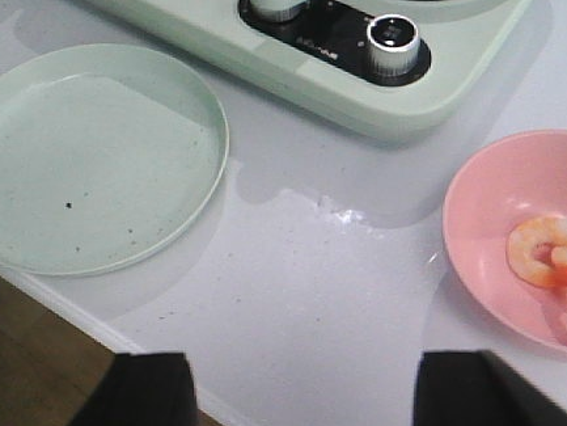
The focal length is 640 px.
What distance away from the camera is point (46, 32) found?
510 millimetres

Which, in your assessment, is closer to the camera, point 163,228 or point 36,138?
point 163,228

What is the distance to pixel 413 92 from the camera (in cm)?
38.6

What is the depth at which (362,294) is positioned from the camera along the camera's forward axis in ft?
1.25

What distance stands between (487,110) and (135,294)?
0.884ft

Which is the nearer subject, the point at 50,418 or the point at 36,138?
the point at 36,138

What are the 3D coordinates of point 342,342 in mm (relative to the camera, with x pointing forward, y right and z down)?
(366, 34, 74)

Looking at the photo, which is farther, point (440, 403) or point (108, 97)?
point (108, 97)

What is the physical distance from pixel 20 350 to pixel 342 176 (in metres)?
0.97

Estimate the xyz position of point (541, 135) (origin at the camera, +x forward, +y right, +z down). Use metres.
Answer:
(0.366, 0.146, -0.044)

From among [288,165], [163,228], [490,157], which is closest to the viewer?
[490,157]

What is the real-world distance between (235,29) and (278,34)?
0.03 metres

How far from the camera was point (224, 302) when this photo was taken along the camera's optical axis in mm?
380

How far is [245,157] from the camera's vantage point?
0.44 meters

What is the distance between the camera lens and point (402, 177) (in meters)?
0.43

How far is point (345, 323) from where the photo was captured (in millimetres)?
372

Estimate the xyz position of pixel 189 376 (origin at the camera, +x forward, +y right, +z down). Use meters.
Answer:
(0.106, -0.015, 0.027)

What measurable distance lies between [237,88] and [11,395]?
917 millimetres

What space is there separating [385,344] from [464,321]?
0.05m

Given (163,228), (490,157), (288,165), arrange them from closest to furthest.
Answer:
(490,157) → (163,228) → (288,165)

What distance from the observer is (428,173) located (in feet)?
1.40

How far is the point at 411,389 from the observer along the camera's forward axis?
351 mm
